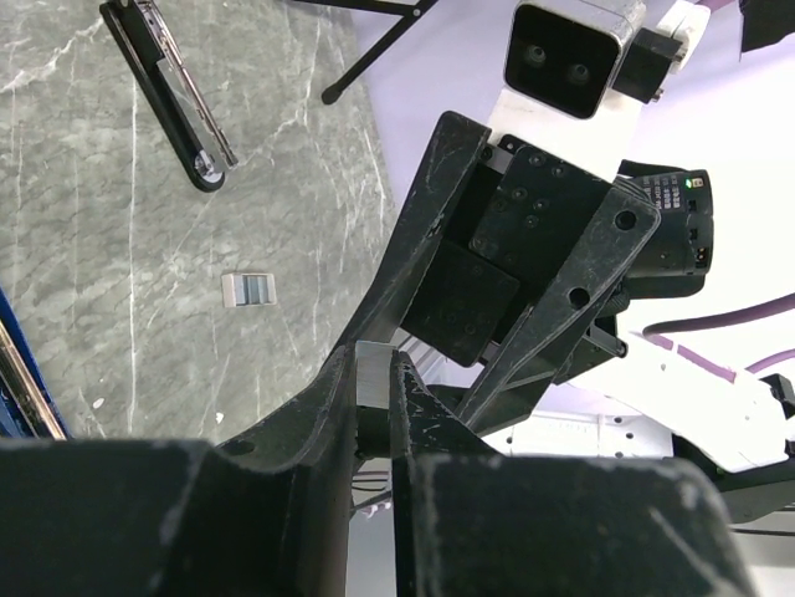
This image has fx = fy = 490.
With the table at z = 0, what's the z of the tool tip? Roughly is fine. 0.26m.
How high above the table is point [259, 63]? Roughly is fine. 0.00m.
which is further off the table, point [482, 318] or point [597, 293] Point [597, 293].
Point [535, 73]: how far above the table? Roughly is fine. 0.31m.
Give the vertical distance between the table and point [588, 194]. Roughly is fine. 0.32m.
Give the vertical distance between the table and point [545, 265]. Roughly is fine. 0.30m.
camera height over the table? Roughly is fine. 0.34m.
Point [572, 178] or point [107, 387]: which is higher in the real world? Point [572, 178].
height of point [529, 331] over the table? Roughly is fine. 0.30m.
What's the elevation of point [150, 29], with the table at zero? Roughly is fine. 0.03m.
